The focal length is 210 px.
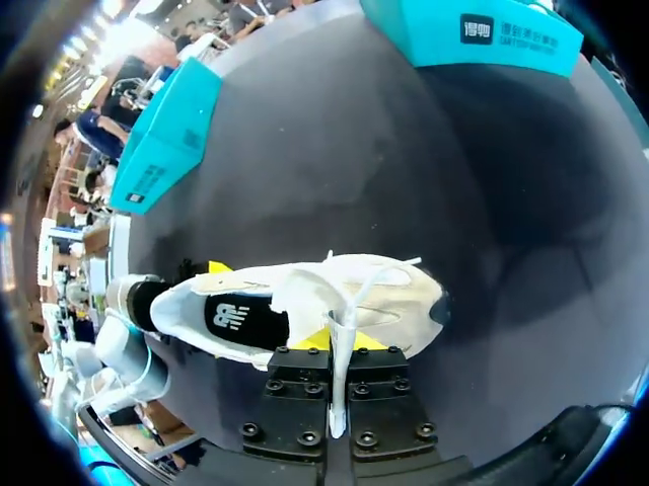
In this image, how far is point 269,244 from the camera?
25.2 cm

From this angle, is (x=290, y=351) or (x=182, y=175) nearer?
(x=290, y=351)

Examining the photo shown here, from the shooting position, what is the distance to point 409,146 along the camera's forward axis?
0.205 metres

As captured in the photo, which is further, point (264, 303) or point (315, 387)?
point (264, 303)

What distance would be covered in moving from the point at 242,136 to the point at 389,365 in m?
0.376

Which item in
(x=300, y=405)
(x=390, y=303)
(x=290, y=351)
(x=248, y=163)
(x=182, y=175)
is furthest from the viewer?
(x=182, y=175)

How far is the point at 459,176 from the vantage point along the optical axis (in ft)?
0.604

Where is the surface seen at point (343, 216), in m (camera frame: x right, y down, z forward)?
(0.004, -0.035, 0.222)

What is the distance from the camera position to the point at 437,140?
194 millimetres

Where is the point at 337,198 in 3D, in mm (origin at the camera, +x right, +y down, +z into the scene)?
(-2, -54, 227)

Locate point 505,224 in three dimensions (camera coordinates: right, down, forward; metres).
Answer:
(0.165, -0.025, 0.164)

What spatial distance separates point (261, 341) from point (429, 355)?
0.564ft

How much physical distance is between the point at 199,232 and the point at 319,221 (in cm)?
23.3

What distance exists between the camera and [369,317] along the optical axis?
0.420ft

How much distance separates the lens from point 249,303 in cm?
21.1

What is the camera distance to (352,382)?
0.074m

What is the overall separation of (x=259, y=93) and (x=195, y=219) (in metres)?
0.266

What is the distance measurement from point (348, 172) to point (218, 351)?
23.9 centimetres

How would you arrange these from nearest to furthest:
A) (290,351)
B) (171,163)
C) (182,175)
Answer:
1. (290,351)
2. (171,163)
3. (182,175)

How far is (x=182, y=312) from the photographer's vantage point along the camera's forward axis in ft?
0.636

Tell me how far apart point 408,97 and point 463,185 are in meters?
0.136

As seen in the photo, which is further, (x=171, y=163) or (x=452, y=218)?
(x=171, y=163)

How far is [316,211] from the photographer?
0.234 meters
